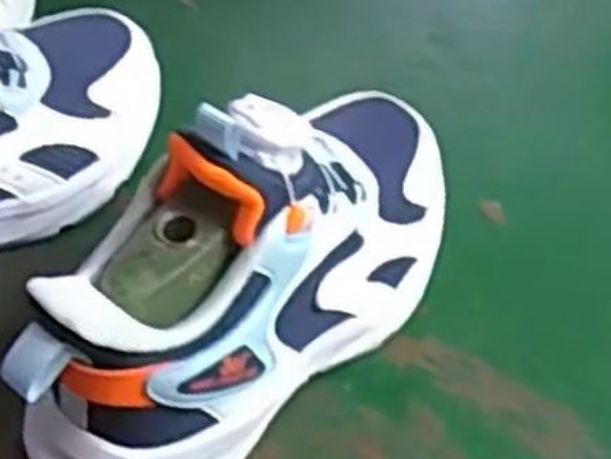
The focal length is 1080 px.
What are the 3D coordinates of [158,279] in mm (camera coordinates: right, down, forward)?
(-44, 15, 323)

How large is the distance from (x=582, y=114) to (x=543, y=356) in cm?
15.4

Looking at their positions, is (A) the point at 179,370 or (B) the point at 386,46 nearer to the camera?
(A) the point at 179,370

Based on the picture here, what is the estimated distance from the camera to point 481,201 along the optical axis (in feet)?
1.59

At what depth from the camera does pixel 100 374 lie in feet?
1.05

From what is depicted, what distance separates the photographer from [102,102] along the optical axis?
1.469 ft

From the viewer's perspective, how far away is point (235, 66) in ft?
1.74

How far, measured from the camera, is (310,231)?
366 mm

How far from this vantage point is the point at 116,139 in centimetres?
45.1

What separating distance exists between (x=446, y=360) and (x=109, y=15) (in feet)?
0.70

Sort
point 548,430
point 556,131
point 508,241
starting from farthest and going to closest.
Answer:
point 556,131
point 508,241
point 548,430

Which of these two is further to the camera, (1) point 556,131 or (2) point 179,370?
(1) point 556,131

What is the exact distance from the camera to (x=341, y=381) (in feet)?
1.36

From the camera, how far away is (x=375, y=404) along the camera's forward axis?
0.41m

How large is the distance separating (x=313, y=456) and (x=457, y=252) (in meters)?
0.12

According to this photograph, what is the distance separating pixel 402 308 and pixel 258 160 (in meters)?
0.12

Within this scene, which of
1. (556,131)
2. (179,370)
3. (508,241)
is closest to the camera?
(179,370)

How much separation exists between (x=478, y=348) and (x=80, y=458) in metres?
0.17

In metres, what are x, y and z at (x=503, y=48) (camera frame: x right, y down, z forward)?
(0.104, -0.095, 0.570)

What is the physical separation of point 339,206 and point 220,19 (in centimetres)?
20.3

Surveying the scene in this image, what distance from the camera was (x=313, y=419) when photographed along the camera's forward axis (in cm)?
40.4

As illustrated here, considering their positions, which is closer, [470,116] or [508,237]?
[508,237]

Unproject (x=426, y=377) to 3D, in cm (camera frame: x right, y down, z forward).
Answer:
(4.6, 5.6, 42.1)
